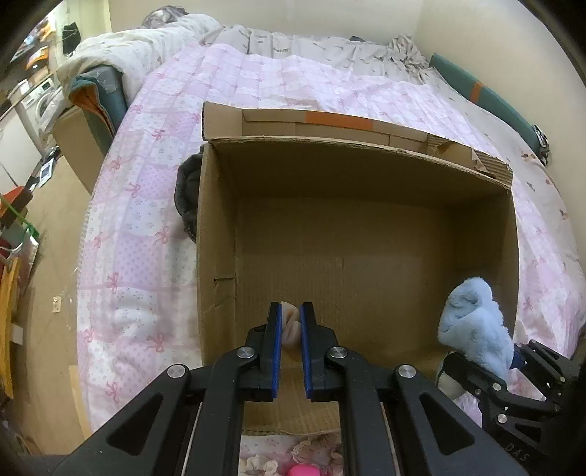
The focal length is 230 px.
Is the point at (265, 430) less than 24 centimetres away from where the picture was taken?
=> yep
camera to the pink patchwork quilt located at (147, 205) distance pls
(in centimetres)
=> about 25.1 centimetres
What is the direct line distance between the light blue plush fabric located at (476, 322) and the pink patchwork quilt located at (147, 205)? (in centimetres)
=> about 35.6 centimetres
Which object has the greater depth, the point at (115, 221) or the light blue plush fabric located at (476, 322)?
=> the point at (115, 221)
Can you estimate how far the open cardboard box located at (216, 234) is from the dark garment located at (185, 194)? (in centimetres)
=> about 12.6 centimetres
If I drew a straight line from the point at (180, 78) to the point at (323, 302), how long would it be? (in centimetres)
=> about 54.3 centimetres
